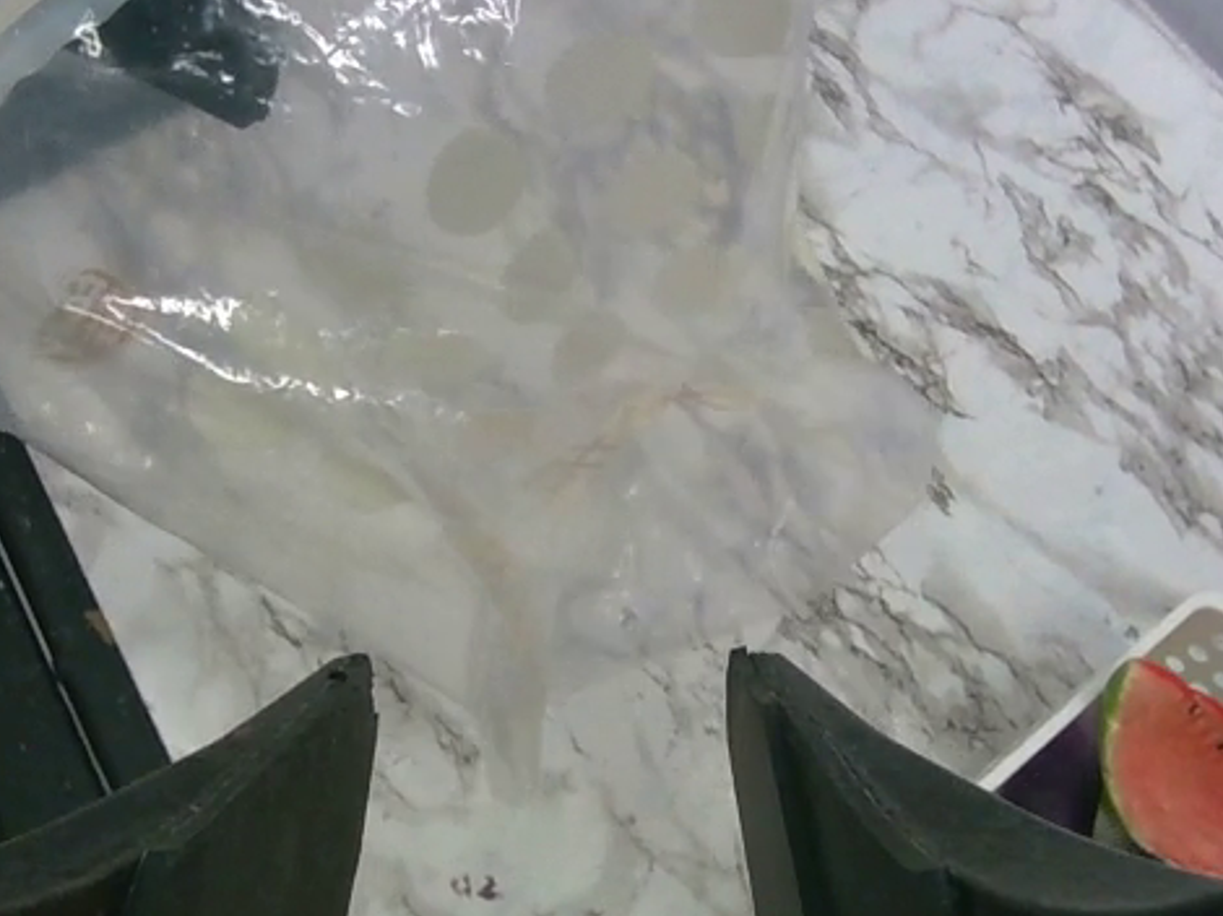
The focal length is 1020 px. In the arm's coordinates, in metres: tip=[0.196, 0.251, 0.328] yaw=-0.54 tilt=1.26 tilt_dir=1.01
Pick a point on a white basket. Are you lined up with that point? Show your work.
White basket: at (1216, 641)
Spot straight below the gripper: (547, 869)
Error right in the image ≈ 0.276 m
Error up in the image ≈ 0.082 m
Image right, in the arm's axes = (cos(yaw), sin(yaw)) = (cos(-0.54), sin(-0.54)) = (0.858, -0.514)
Image up, in the arm's axes = (-sin(yaw), cos(yaw)) = (0.514, 0.858)
Move = error right · image right + error up · image up = 0.276 · (0.858, -0.514) + 0.082 · (0.514, 0.858) = (0.279, -0.072) m
New position = tip + move = (0.196, 0.251) + (0.279, -0.072) = (0.475, 0.179) m
Length of the move = √(0.279² + (-0.072)²) = 0.288 m
Lined up (within 0.02 m)? 0.288 ≥ 0.02, so no
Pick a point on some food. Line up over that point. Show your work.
Food: at (1203, 794)
Spot straight below the gripper: (547, 869)
Error right in the image ≈ 0.244 m
Error up in the image ≈ 0.017 m
Image right, in the arm's axes = (cos(yaw), sin(yaw)) = (cos(-0.54), sin(-0.54)) = (0.858, -0.514)
Image up, in the arm's axes = (-sin(yaw), cos(yaw)) = (0.514, 0.858)
Move = error right · image right + error up · image up = 0.244 · (0.858, -0.514) + 0.017 · (0.514, 0.858) = (0.218, -0.111) m
New position = tip + move = (0.196, 0.251) + (0.218, -0.111) = (0.414, 0.140) m
Length of the move = √(0.218² + (-0.111)²) = 0.245 m
Lined up before the move (within 0.02 m)? 0.245 ≥ 0.02, so no
